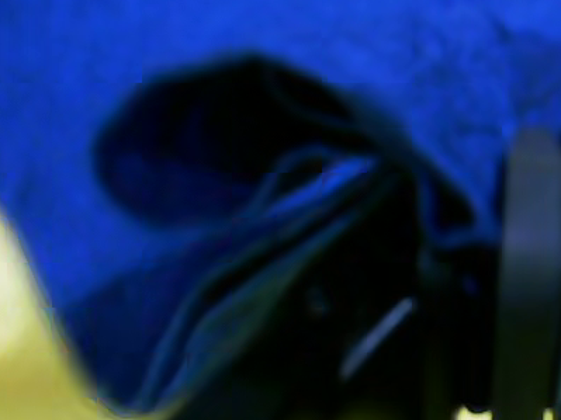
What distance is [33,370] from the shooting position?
199 mm

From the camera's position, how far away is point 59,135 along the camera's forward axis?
0.211m

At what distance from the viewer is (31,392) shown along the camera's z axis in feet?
0.646

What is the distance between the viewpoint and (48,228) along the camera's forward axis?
20.6 cm

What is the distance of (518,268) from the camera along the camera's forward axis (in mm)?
84

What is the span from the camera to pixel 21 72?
0.699 ft

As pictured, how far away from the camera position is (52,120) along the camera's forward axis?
212 mm

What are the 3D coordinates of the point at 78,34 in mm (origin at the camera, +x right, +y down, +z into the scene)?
(-48, -44, 220)

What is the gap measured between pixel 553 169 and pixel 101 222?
0.454 feet

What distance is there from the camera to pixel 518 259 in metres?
0.085

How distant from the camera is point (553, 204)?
0.286 ft

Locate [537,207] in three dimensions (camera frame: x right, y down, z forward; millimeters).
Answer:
(30, 0, 87)

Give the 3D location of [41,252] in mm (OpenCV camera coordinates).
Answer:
(-53, 10, 205)
